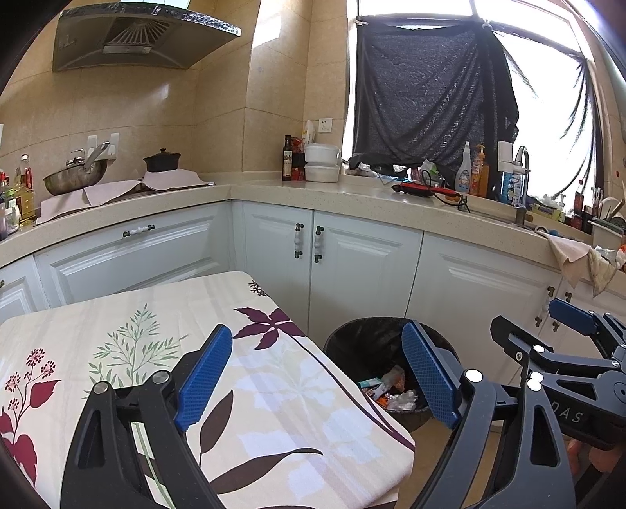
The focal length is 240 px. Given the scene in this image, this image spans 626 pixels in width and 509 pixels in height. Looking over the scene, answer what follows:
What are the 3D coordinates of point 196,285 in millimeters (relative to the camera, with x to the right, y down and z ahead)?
(-263, 49, 482)

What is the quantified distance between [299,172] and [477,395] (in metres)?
1.237

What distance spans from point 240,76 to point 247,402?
1268mm

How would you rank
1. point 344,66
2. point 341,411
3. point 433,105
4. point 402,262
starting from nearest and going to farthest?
point 341,411 → point 402,262 → point 433,105 → point 344,66

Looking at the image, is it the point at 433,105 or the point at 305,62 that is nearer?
the point at 433,105

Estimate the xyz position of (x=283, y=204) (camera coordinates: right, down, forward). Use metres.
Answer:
(-0.112, -0.196, 0.786)

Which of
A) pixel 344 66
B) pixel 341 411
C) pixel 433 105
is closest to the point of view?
pixel 341 411

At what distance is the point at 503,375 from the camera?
0.526 m

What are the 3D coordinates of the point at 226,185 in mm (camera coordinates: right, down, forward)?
(-358, -307, 873)

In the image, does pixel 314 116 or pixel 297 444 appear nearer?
pixel 297 444

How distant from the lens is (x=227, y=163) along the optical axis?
1049 mm

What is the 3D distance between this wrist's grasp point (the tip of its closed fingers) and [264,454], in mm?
167

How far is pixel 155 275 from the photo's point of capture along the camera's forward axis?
711 millimetres

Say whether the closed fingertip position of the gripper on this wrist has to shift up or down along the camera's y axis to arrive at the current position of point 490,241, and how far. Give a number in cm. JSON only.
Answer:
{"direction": "up", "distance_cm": 8.7}

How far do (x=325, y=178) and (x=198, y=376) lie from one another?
117.1 centimetres

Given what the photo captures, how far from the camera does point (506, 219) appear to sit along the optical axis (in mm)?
767

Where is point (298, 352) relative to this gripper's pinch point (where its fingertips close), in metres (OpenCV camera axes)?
(-0.026, 0.092, 0.194)

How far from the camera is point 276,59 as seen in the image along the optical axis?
92.2 centimetres

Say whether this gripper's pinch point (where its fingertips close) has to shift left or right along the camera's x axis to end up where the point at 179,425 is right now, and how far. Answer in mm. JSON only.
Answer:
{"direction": "left", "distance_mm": 39}

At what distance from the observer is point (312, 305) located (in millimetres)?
868

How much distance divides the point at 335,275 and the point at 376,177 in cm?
62.5

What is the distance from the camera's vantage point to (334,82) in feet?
3.534

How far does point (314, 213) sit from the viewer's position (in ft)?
2.441

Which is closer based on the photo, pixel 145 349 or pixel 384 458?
pixel 384 458

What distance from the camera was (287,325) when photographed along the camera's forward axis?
1.252ft

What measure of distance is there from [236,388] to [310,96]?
1.468m

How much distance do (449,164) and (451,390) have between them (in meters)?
1.225
